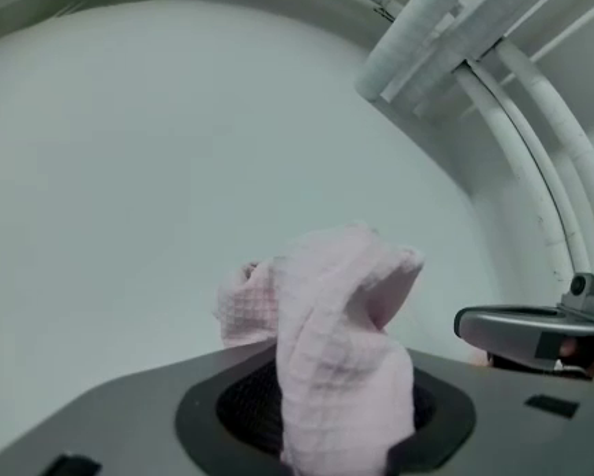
Estimate the camera's range to the garment @ (x=335, y=376). [inches] 2.5 inches
Determine the distance from the garment @ (x=335, y=376) to the spot at pixel (x=170, y=91). [inches] 26.6 inches
How far into the scene is the spot at pixel (x=161, y=92), counting from the camera, in inches? 17.1 inches
The spot at pixel (x=351, y=139) or the spot at pixel (x=255, y=141), which one's closer? the spot at pixel (x=255, y=141)
Tell me the distance from the viewpoint to the spot at pixel (x=497, y=162). [inches] 28.2 inches
How much distance separates the camera from the spot at pixel (x=281, y=159), in inches? 18.9 inches
